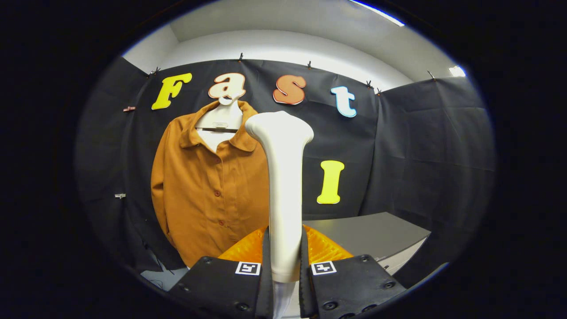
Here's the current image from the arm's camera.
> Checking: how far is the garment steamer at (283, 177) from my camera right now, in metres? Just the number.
0.122
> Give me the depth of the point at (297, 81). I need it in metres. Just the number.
0.787
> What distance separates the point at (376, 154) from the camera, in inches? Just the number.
35.9
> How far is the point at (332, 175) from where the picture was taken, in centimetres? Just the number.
85.9
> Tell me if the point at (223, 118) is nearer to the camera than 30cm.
No
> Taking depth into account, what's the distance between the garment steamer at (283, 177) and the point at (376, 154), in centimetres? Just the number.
102.6
